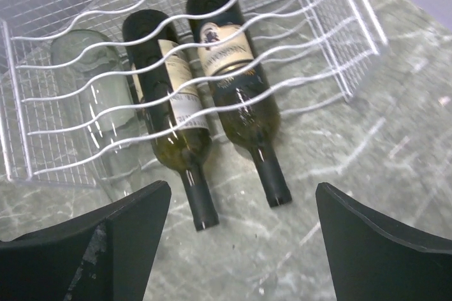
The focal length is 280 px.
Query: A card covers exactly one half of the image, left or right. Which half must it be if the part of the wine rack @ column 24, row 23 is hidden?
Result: left
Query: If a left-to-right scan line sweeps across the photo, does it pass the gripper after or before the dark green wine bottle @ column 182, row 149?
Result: after
